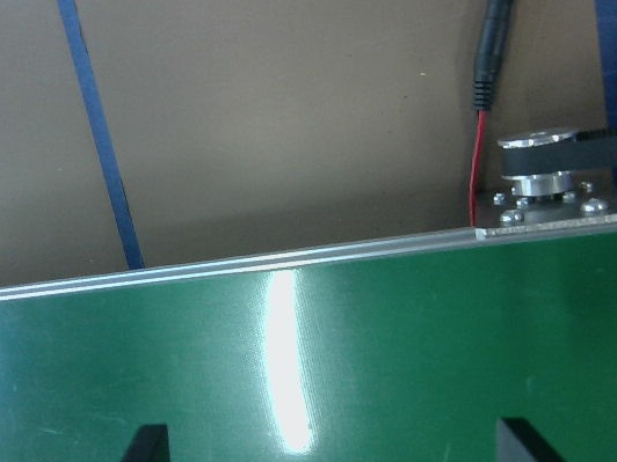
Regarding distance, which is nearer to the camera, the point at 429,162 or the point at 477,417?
the point at 477,417

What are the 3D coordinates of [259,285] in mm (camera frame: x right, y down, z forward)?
(-19, 21, 204)

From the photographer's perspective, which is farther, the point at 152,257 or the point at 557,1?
the point at 152,257

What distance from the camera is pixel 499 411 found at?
0.191m

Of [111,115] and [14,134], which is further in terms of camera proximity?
[14,134]

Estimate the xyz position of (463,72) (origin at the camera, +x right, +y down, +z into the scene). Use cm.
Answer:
(6.6, -6.7, 22.9)

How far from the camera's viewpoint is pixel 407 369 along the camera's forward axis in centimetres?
19.7

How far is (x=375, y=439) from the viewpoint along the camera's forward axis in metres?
0.207

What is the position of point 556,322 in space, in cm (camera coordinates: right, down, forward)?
(8.1, 3.0, 17.8)

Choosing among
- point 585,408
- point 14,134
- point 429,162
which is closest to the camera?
point 585,408

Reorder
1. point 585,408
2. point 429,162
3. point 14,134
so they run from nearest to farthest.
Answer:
point 585,408 → point 429,162 → point 14,134

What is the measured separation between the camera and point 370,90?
0.793ft

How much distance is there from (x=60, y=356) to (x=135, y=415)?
0.043 m

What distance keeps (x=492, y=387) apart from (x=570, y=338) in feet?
0.102

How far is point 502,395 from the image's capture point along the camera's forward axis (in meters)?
0.189

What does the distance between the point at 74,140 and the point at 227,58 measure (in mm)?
101

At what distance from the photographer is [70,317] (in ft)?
0.763

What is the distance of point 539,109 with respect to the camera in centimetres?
22.5

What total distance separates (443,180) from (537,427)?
0.354 feet

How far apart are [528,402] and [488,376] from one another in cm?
1.6

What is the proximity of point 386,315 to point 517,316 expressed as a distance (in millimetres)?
44

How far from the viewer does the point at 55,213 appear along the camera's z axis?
0.305 meters

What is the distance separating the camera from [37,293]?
0.235 meters
